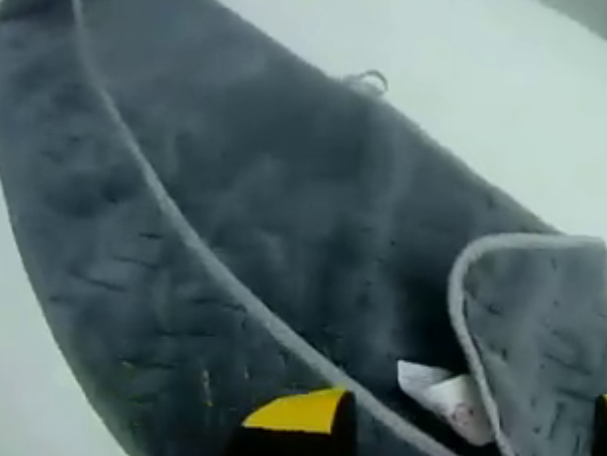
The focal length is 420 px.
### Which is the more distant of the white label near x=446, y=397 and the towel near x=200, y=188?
the towel

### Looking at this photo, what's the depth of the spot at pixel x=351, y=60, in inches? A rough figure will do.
14 in

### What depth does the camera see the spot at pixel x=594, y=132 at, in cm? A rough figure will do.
37 cm

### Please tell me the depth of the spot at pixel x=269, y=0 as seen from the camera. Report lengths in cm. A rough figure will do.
42 cm

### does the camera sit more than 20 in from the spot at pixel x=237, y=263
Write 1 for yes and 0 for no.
0

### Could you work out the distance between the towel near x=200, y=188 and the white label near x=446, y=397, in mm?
157 mm

